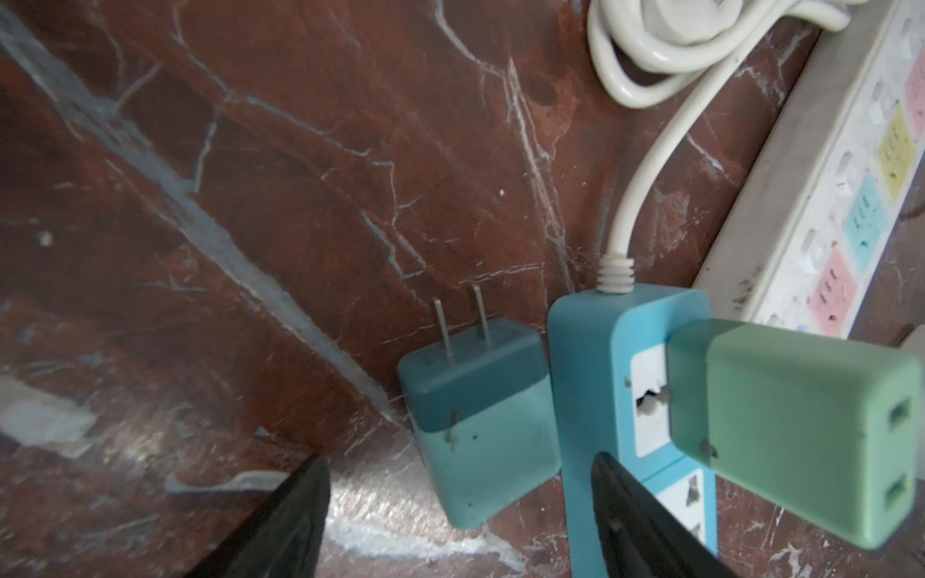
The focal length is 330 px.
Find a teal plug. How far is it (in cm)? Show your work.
Location: (477, 388)
Opposite edges: (413, 425), (550, 383)
Size in pixels = √((550 − 413)² + (425 − 383)²) = 143 px
Real size ≈ 4.0 cm
Distance from the camera = focal length × real size / size in pixels = 330 × 4.0 / 143 = 9.2 cm
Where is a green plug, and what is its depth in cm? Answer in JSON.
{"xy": [795, 410], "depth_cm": 7.9}
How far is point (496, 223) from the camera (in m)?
0.12
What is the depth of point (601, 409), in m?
0.11
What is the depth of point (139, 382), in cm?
8.1
